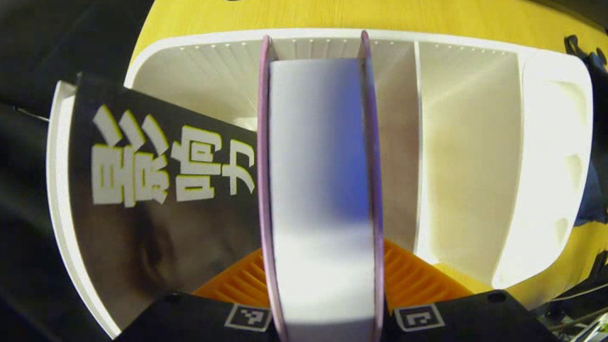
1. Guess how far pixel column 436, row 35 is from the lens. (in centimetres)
13 centimetres
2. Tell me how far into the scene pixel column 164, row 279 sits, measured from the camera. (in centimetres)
11 centimetres
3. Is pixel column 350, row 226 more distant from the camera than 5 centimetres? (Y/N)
Y
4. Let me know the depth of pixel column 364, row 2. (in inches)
13 inches
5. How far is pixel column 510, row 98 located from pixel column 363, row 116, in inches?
6 inches
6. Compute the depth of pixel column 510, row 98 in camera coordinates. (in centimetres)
15 centimetres
